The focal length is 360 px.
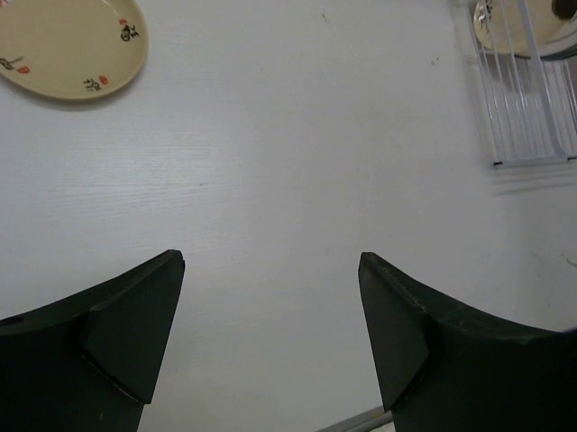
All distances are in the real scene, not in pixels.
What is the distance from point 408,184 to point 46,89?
0.451 m

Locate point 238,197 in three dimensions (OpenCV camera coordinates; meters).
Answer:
(-0.049, -0.025, 0.403)

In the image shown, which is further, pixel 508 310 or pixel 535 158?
pixel 535 158

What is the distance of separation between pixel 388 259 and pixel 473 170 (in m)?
0.240

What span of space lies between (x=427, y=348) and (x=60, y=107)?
1.272 ft

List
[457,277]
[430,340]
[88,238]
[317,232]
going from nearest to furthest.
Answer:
[430,340]
[88,238]
[317,232]
[457,277]

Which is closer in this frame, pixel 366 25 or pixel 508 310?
pixel 366 25

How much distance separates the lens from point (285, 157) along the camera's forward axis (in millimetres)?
436

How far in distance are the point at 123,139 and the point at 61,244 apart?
0.119 meters

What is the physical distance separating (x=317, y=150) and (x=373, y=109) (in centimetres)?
12.1

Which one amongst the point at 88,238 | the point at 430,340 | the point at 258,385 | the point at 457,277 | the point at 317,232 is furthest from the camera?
the point at 457,277

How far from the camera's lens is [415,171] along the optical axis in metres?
0.522

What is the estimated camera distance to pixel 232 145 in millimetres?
409

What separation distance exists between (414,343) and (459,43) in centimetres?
68.4

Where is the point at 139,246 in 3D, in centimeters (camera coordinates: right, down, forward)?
(-14.2, 2.7, 35.2)

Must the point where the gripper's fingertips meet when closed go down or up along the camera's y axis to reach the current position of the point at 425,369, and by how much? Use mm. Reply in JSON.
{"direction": "down", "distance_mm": 17}

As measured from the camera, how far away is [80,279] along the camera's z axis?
327 millimetres

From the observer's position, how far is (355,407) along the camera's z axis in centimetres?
42.4

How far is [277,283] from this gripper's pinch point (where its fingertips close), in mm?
263

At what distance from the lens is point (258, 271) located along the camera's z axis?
15.74 inches

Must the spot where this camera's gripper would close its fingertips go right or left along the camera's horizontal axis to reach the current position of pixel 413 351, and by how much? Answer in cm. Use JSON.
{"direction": "right", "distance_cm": 3.8}

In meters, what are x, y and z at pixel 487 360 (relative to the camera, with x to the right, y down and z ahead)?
(0.032, 0.022, 0.055)

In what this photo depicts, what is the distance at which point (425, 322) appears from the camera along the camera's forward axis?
7.9 cm

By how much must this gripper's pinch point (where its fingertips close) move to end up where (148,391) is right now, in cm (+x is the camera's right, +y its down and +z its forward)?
(-3.8, 4.0, -3.5)

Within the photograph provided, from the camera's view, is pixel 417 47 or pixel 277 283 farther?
pixel 417 47

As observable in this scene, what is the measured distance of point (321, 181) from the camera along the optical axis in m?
0.452

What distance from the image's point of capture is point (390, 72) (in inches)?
20.97
